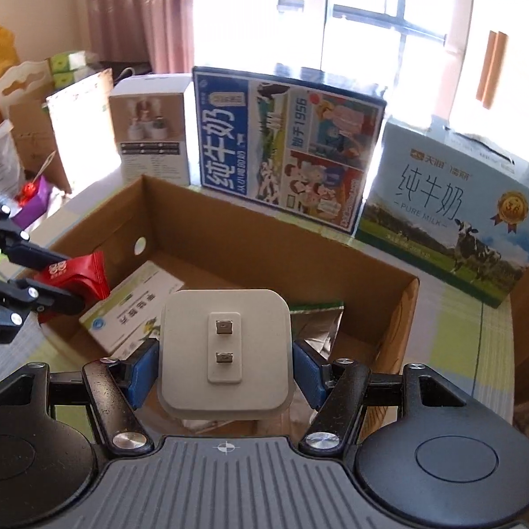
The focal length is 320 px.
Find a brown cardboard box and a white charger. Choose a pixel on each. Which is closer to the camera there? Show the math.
Brown cardboard box: pixel (215, 243), depth ≈ 38.8 cm
White charger: pixel (225, 342), depth ≈ 12.2 cm
Depths: 12.2 < 38.8
Closer: white charger
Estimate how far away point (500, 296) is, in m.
0.359
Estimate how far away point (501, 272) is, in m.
0.341
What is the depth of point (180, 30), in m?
1.129
